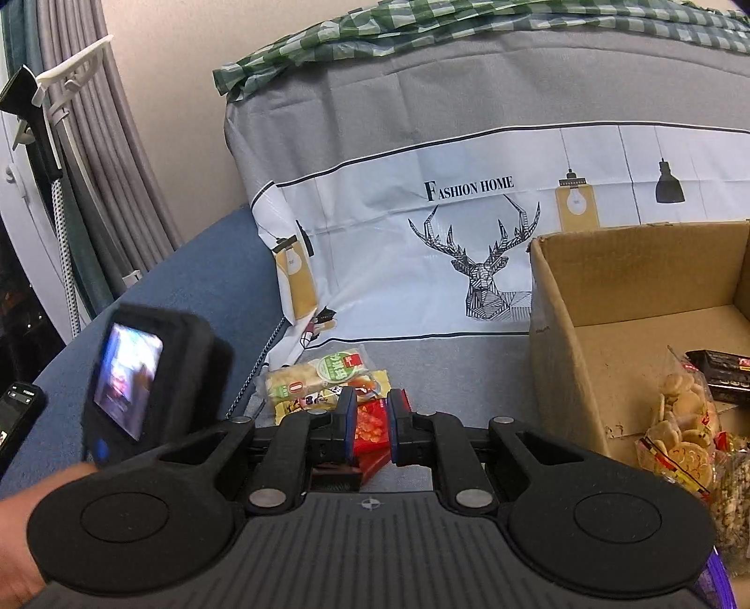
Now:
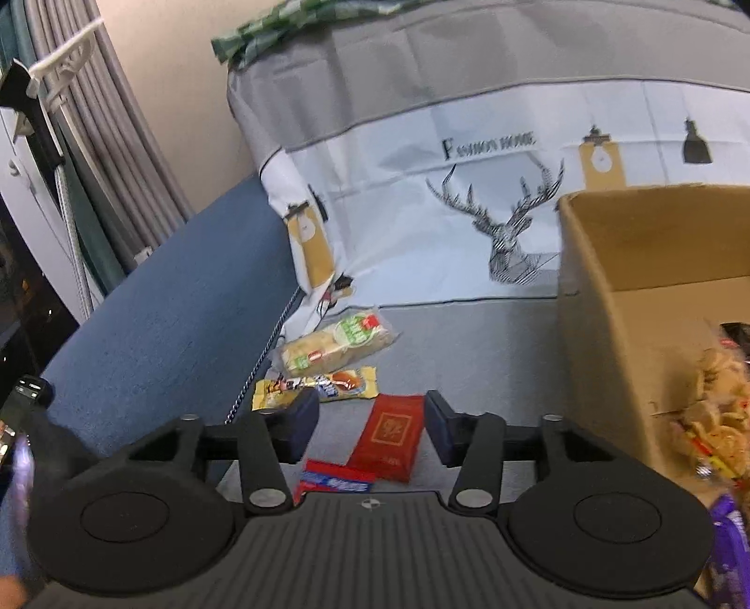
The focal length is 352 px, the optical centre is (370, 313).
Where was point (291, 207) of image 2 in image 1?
[279, 241]
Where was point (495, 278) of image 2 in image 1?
[471, 315]
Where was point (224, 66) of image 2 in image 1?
[223, 97]
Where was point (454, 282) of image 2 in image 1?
[432, 318]
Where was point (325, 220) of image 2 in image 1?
[311, 256]
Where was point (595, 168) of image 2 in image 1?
[570, 210]
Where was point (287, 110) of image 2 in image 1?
[281, 146]
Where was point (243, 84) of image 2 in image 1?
[240, 116]
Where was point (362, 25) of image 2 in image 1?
[357, 67]
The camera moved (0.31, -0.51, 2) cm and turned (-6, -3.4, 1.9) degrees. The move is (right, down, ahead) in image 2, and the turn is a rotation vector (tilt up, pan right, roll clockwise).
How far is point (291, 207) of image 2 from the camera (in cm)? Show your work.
Match in image 1: (279, 241)
Lens distortion: small
Corrected for the turn = (279, 241) rotated by (6, 3.4, -1.9) degrees = (296, 206)
Disparity in x = 296 - 291 = 5 px, too small to triangulate
Depth by eye ~ 42.5 cm
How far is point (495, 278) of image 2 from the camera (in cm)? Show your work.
Match in image 1: (471, 315)
Lens distortion: small
Corrected for the turn = (471, 315) rotated by (6, 3.4, -1.9) degrees = (494, 274)
Disparity in y = 274 - 278 = -4 px, too small to triangulate
Depth by eye ~ 38.1 cm
